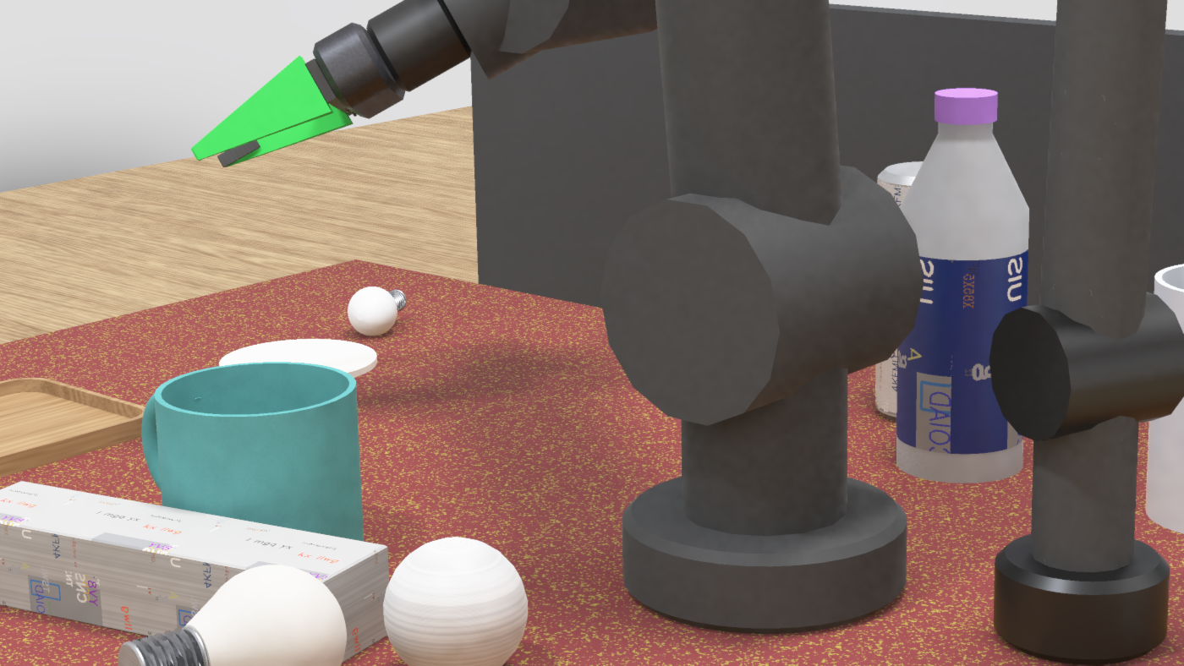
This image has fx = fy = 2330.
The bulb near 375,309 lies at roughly 1431 millimeters from the camera.
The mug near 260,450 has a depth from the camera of 995 millimeters.
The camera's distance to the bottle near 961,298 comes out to 1120 millimeters.
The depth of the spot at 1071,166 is 884 millimeters.
